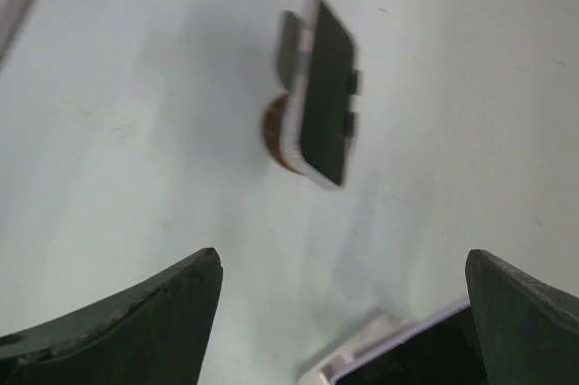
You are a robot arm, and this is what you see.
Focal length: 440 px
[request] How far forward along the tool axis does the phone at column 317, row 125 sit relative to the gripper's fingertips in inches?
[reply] Looks like 6.7 inches.
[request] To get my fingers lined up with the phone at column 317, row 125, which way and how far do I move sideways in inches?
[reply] My estimate is 0.7 inches to the left.
